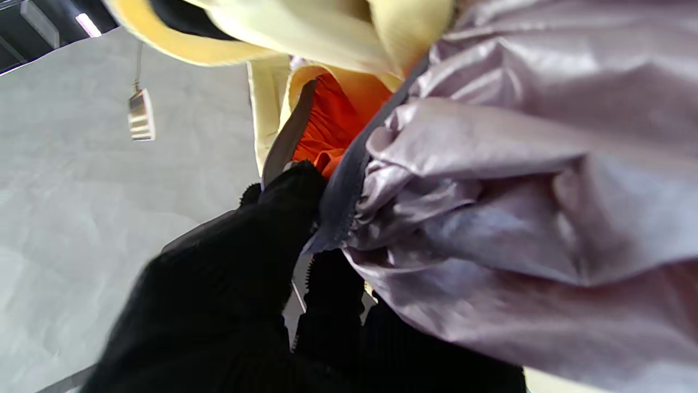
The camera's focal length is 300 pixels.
Does the gap between the lens and the surface at (57, 118) exceed 330 millimetres? Answer: Yes.
how far away is the surface at (48, 290) from the camera in this shot
Measure in mm. Answer: 530 millimetres.
I need to know which of the surface at (74, 212) and the surface at (114, 108) is farther from the camera. Answer: The surface at (114, 108).
How much distance separates the camera from the surface at (81, 182) in mm? Answer: 649 millimetres.
Depth reading at the surface at (177, 202) in mm? Answer: 620 millimetres.
